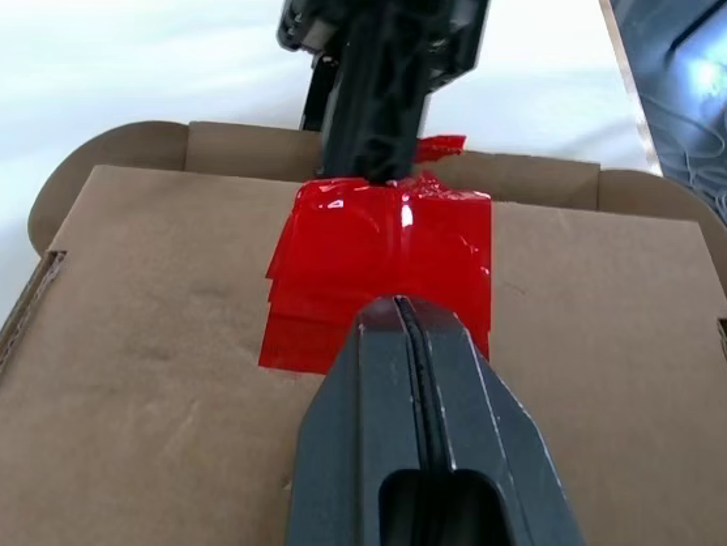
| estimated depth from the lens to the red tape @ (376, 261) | 10.6 centimetres |
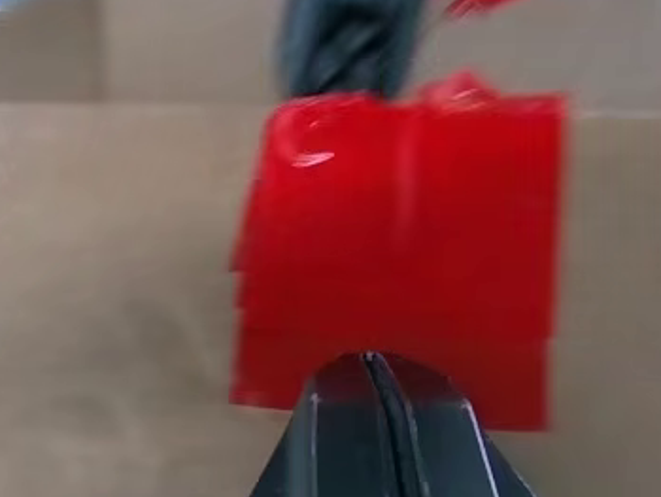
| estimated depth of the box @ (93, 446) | 10.4 centimetres |
